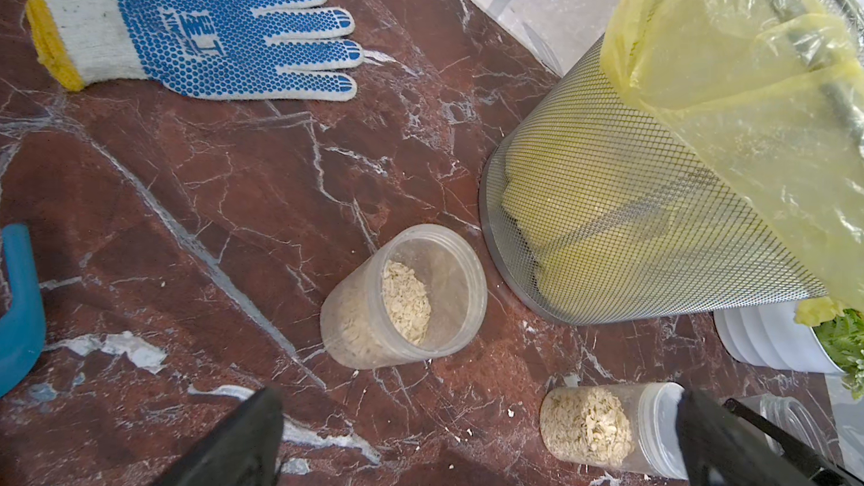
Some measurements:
distance, fingertips to the lidless slim jar near (x=405, y=296) - 173mm
